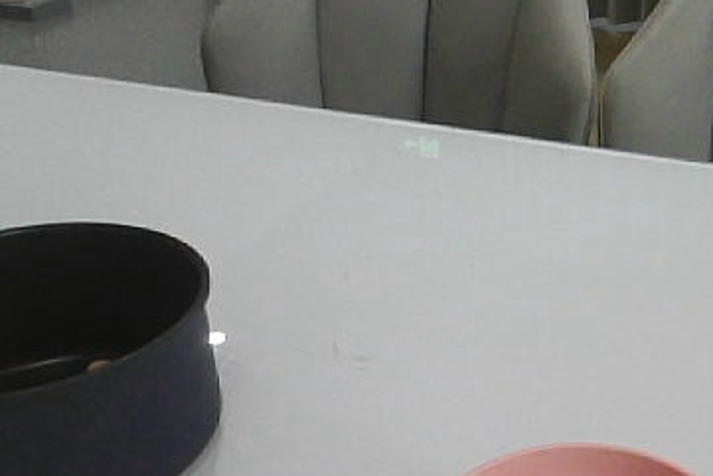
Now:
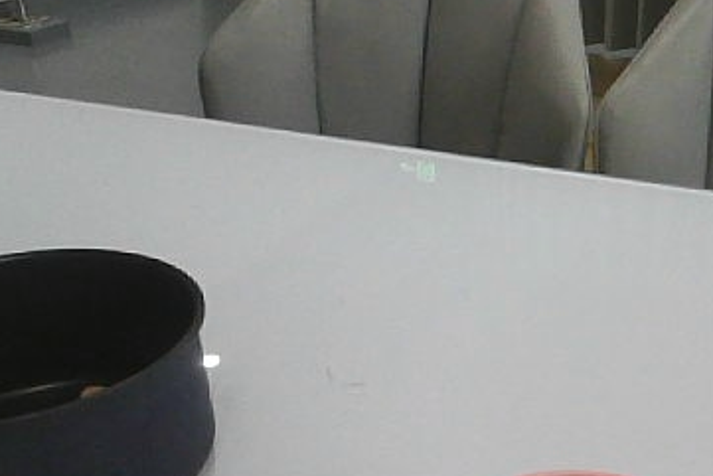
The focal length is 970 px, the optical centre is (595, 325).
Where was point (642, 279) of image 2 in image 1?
[647, 253]
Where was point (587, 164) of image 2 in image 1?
[592, 138]
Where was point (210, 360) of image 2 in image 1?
[216, 336]
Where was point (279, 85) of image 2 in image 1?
[281, 59]
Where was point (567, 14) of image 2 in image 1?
out of view
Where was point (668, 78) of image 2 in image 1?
[673, 50]
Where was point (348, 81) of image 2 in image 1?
[350, 55]
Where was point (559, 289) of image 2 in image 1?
[564, 263]
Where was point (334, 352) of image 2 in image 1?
[339, 327]
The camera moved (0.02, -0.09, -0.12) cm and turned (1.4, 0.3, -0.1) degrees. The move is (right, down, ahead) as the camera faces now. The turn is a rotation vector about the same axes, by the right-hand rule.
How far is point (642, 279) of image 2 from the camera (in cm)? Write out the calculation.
In image 1: (647, 253)
Lens distortion: small
With the camera's turn undone = (647, 253) rotated by (-1.4, -0.3, 0.1) degrees = (642, 277)
Disparity in y = 277 − 279 = -2 px, too small to triangulate
Depth by eye ≈ 74.1 cm
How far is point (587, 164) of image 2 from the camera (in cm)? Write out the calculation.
In image 1: (592, 138)
Lens distortion: small
With the camera's turn undone = (592, 138) rotated by (-1.4, -0.3, 0.1) degrees = (587, 162)
Disparity in y = 162 − 164 = -2 px, too small to triangulate
Depth by eye ≈ 112.2 cm
